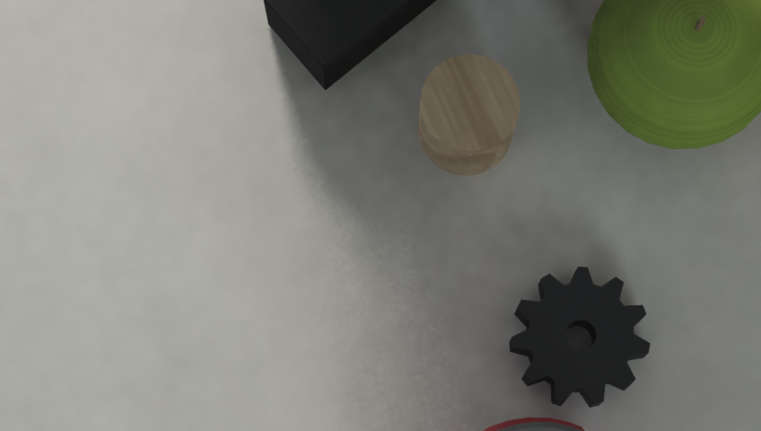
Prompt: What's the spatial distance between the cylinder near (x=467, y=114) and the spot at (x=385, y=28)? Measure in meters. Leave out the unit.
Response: 0.059

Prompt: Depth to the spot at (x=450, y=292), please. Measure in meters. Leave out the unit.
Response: 0.781

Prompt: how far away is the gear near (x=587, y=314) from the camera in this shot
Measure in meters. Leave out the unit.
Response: 0.762

